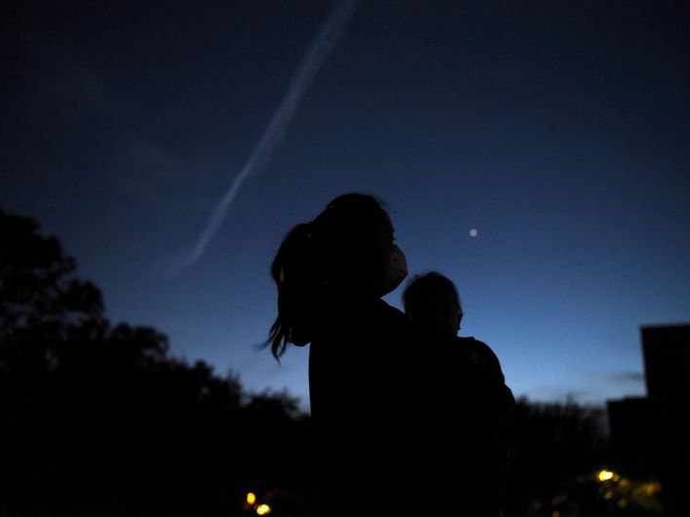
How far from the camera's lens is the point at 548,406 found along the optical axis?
4610cm

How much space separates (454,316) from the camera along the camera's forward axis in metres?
1.97

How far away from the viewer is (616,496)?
1844 centimetres

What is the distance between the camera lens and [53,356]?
759 inches

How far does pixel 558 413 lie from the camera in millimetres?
43662

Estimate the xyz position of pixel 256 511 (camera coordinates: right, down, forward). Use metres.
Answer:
(-2.53, 7.21, 15.38)

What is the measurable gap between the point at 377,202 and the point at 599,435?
50.9 m

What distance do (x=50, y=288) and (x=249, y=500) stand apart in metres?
10.9

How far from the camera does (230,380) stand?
32601mm

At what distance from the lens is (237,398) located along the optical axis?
106 feet

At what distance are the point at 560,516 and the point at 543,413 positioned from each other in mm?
14365

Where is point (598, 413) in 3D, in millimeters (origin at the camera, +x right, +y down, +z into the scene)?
(21906, 13437, 46836)

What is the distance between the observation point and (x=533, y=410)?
1666 inches

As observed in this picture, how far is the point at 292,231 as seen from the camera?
1481 mm

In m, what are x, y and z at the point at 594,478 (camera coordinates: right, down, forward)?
(12.40, 10.95, 26.92)
